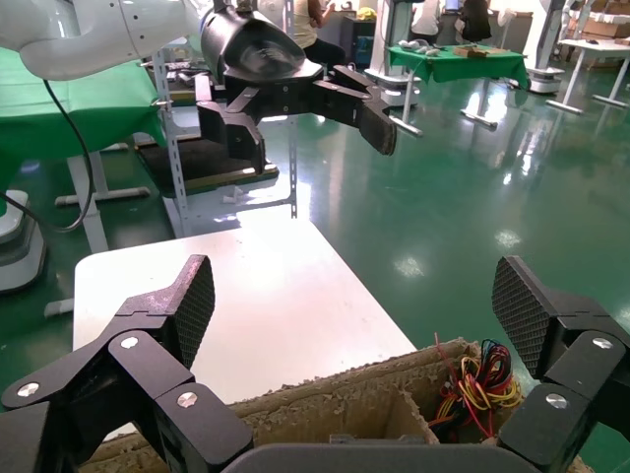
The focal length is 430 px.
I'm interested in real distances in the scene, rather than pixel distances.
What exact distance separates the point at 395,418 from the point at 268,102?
324mm

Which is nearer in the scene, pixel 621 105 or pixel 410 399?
pixel 410 399

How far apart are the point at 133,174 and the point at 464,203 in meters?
2.114

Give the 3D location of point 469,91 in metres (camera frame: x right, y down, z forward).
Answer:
(1.827, -1.720, 5.051)

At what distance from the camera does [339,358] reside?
0.785m

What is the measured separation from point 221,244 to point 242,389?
45.7cm

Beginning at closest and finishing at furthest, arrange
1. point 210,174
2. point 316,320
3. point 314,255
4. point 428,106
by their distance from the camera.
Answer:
point 316,320 → point 314,255 → point 210,174 → point 428,106

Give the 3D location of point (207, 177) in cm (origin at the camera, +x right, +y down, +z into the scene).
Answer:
(-46.4, -25.2, 186.7)

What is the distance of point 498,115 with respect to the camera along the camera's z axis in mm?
4322

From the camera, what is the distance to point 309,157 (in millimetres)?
3336

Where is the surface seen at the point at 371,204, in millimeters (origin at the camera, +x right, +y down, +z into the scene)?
(360, -202, 2721)

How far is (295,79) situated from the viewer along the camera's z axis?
1.099 ft

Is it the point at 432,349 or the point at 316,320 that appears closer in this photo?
the point at 432,349

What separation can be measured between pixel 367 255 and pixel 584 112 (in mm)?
3650

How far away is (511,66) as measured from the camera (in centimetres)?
375.8

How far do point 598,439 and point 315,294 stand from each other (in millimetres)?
1208

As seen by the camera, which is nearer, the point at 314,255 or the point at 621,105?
the point at 314,255

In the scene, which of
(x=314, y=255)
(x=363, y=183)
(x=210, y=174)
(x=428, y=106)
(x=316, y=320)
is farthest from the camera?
(x=428, y=106)

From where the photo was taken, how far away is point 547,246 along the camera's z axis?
2354 millimetres

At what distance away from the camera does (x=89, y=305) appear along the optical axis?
0.884m

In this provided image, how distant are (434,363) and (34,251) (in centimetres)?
199.8

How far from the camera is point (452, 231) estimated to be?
8.109ft

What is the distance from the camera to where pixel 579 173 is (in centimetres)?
317.6
